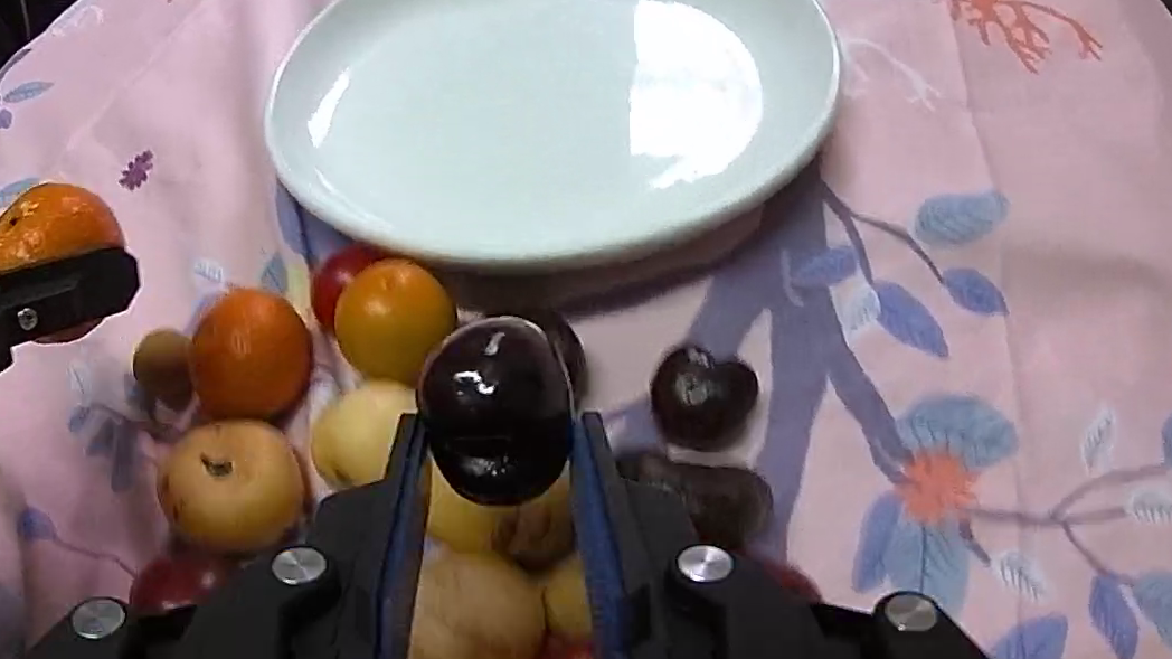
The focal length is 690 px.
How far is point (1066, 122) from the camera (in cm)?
23.8
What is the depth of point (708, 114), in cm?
28.0
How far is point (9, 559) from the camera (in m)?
0.19
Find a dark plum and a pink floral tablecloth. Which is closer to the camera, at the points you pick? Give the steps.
Dark plum: pixel (494, 412), depth ≈ 11.0 cm
Pink floral tablecloth: pixel (1018, 314), depth ≈ 19.5 cm
Compare the depths: 11.0 < 19.5
Closer to the camera: dark plum
